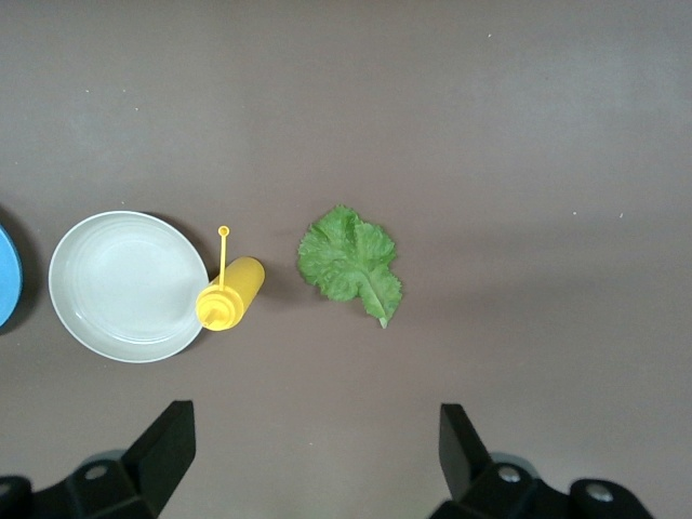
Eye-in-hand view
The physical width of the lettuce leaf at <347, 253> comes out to 0.146 meters.
